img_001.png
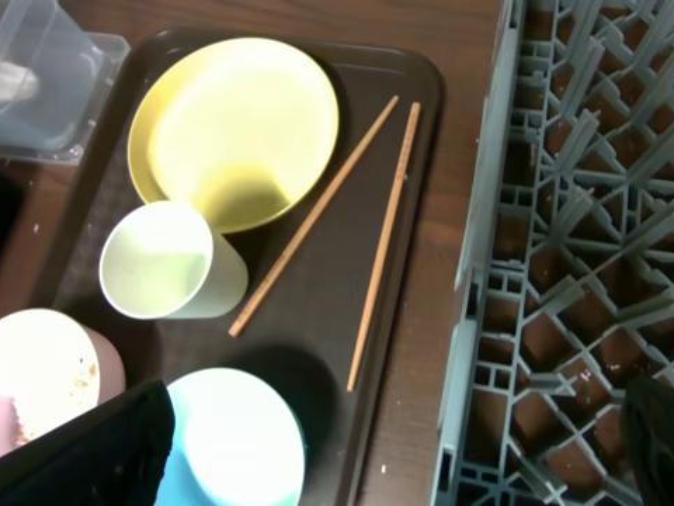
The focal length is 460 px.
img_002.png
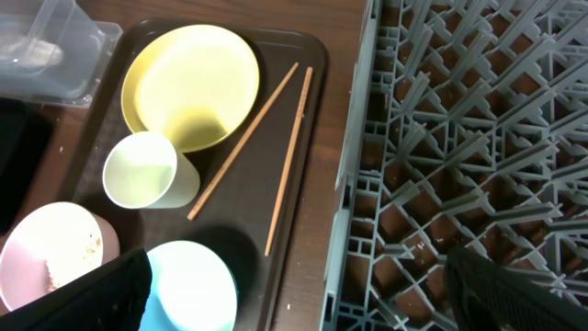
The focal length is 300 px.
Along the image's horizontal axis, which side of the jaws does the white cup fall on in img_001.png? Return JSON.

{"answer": "left"}

